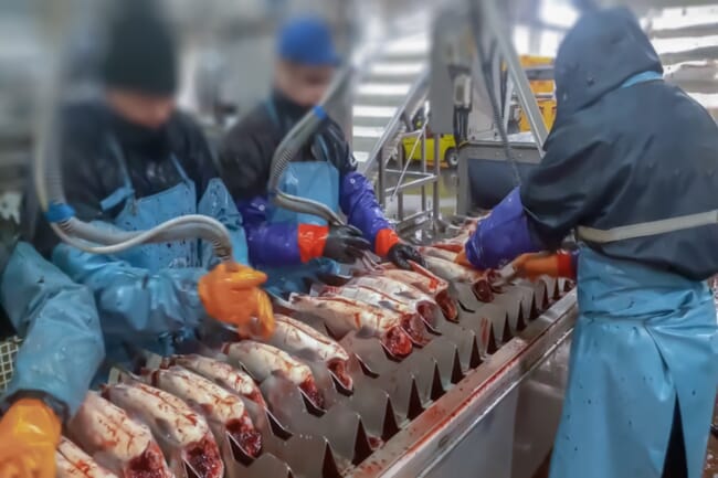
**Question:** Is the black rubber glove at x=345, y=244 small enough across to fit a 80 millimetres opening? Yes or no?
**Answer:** no

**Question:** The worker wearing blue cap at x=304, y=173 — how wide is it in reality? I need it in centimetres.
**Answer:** roughly 44.2 centimetres

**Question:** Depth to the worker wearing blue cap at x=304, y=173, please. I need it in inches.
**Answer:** roughly 136.3 inches

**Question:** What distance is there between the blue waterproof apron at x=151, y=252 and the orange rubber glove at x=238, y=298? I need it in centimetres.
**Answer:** roughly 45.2 centimetres

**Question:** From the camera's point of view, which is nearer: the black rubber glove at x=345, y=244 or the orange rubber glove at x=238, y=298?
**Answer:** the orange rubber glove

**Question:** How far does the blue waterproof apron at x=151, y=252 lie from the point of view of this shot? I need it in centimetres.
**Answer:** roughly 288.7 centimetres

